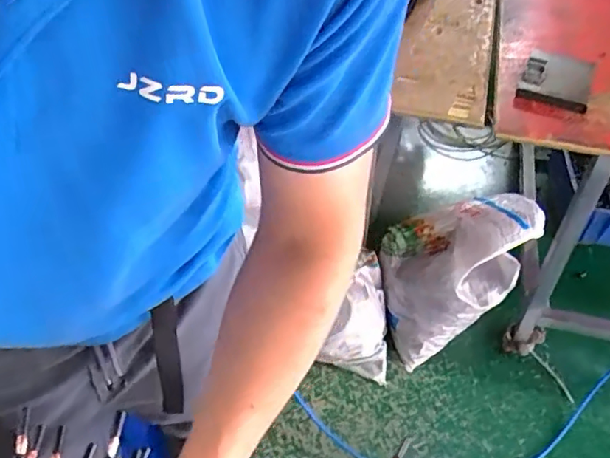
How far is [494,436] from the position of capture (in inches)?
56.88

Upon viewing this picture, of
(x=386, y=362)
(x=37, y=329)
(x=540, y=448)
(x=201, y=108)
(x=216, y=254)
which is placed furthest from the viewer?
(x=386, y=362)

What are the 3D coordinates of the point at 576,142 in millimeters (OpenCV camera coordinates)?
(508, -161, 1020)

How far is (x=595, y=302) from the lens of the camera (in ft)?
6.016

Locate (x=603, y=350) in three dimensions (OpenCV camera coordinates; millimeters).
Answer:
(820, 334, 1491)

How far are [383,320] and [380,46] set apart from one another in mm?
1339

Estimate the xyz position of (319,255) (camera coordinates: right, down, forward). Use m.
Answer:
(0.012, 0.020, 0.431)

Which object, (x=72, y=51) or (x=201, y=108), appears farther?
(x=201, y=108)

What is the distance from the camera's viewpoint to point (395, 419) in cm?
146.0

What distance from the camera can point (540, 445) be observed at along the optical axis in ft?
4.537

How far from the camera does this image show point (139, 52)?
0.858ft

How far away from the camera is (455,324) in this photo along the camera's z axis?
1516mm

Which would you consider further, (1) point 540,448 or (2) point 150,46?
(1) point 540,448

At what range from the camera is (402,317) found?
5.148 feet

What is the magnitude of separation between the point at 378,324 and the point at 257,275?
3.864ft

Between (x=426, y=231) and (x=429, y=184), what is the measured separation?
0.734 meters

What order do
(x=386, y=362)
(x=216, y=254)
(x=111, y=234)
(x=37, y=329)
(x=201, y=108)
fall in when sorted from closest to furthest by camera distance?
(x=201, y=108) → (x=111, y=234) → (x=37, y=329) → (x=216, y=254) → (x=386, y=362)

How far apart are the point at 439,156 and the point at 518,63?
1.111 m

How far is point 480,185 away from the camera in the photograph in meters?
2.167

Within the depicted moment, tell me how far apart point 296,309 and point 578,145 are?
77.8 cm

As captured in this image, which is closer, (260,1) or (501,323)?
(260,1)

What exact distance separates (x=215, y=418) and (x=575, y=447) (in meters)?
1.274

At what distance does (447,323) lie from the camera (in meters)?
1.503
